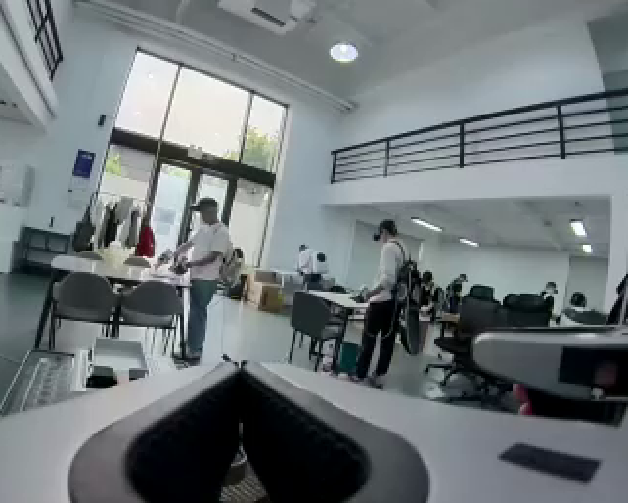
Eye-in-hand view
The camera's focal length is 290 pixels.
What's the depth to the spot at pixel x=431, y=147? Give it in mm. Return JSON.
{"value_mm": 4949}

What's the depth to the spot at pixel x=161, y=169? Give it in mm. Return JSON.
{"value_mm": 4818}

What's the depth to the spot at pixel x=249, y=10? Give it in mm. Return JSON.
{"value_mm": 4139}

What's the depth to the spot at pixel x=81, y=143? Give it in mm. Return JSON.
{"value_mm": 3690}

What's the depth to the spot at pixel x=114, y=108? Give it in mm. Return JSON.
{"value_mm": 3994}

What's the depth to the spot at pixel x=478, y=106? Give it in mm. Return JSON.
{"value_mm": 4313}

